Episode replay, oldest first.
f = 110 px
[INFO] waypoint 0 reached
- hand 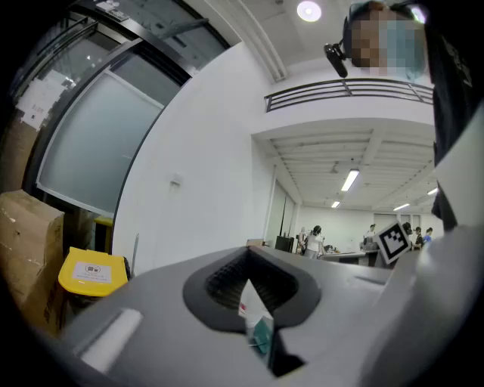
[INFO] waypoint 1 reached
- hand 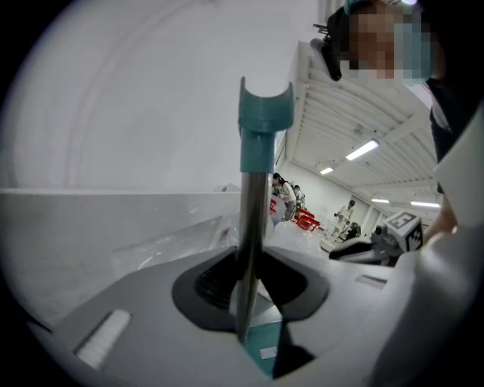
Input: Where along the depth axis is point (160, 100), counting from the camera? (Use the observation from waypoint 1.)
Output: Estimated at 0.24 m.
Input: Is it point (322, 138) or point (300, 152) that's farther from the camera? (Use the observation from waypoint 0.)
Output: Point (300, 152) is further away.
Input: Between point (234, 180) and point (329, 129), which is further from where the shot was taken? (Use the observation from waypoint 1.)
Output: Point (329, 129) is farther.
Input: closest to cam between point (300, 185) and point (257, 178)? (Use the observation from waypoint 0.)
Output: The closer one is point (257, 178).
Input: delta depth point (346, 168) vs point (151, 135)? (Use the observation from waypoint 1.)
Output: Estimated 3.13 m.
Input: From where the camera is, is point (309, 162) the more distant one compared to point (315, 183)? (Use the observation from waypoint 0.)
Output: No
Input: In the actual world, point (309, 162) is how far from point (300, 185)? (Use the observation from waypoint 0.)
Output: About 1.67 m apart.
